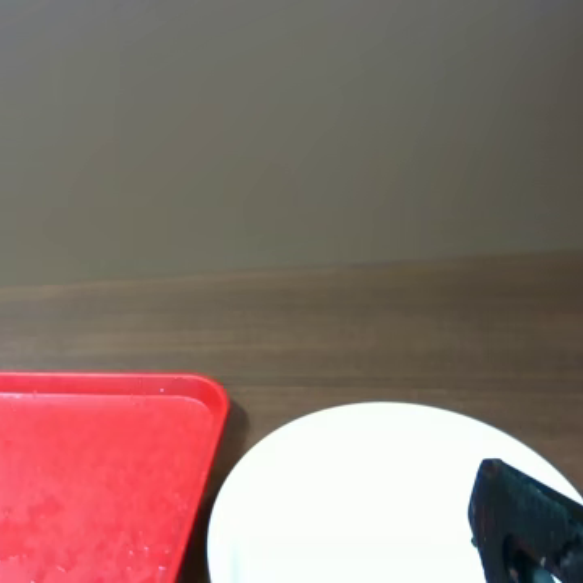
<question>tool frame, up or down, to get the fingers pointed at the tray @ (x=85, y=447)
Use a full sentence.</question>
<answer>To aim directly at the tray @ (x=85, y=447), the end effector must shift, in its own frame, down.</answer>
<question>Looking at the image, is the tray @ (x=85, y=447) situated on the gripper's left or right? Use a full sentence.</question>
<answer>Aligning the TCP with the tray @ (x=85, y=447) requires a shift to the left.</answer>
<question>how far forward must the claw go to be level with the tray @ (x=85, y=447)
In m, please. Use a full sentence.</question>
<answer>The gripper's remaining advance to be level with the tray @ (x=85, y=447) is 0.228 m.</answer>
